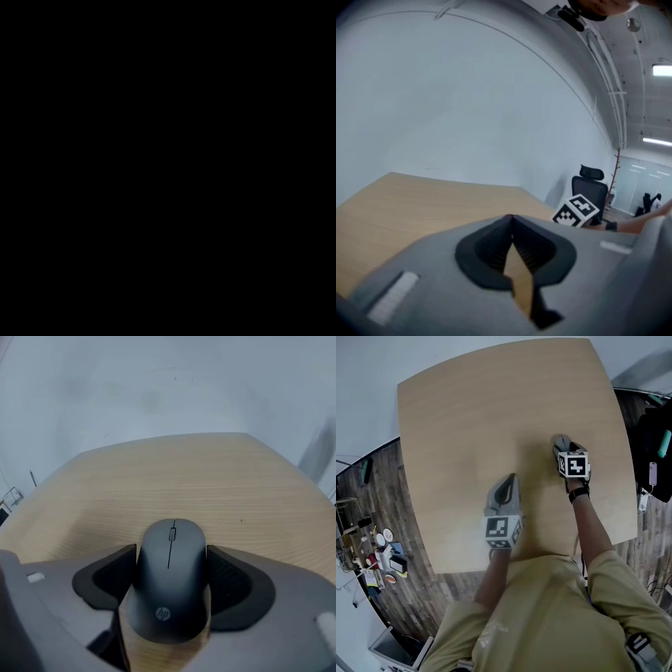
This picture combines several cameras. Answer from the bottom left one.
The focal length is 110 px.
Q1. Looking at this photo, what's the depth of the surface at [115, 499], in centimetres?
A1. About 22.5 centimetres

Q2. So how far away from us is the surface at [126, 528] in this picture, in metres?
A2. About 0.174 metres

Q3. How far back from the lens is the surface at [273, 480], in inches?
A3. About 7.6 inches

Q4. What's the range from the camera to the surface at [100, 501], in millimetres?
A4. About 228 millimetres

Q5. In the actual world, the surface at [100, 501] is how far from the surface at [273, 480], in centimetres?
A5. About 38.5 centimetres

